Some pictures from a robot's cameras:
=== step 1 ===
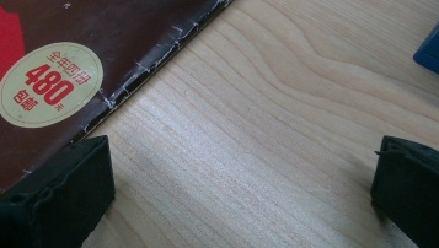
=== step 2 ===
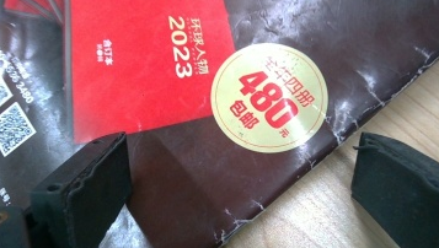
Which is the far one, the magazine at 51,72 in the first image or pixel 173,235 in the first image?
The magazine at 51,72 in the first image, it's more distant.
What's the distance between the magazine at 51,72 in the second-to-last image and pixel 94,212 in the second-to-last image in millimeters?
Best guess: 75 mm.
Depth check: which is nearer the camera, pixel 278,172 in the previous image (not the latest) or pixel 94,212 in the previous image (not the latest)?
Pixel 94,212 in the previous image (not the latest) is in front.
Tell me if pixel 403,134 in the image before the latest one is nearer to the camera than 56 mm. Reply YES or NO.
NO
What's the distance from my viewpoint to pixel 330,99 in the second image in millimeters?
Its depth is about 88 mm.
